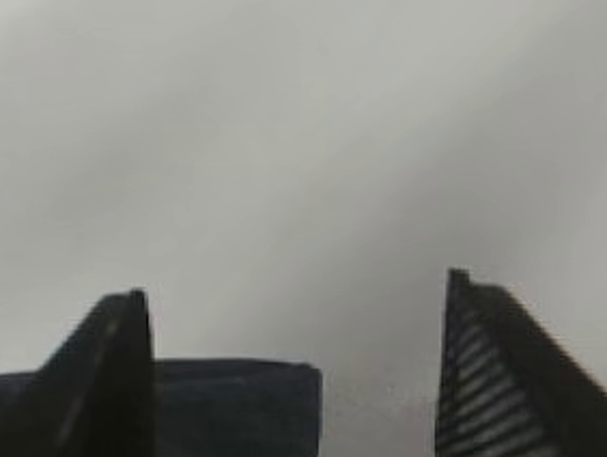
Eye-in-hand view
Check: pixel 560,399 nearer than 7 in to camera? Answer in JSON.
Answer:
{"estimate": true}
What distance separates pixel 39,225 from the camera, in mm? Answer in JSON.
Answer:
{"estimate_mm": 469}
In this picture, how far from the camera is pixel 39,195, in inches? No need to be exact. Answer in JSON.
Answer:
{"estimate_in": 19}
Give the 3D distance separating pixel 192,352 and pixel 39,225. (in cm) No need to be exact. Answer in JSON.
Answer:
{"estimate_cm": 13}
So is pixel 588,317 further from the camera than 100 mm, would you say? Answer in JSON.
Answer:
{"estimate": true}
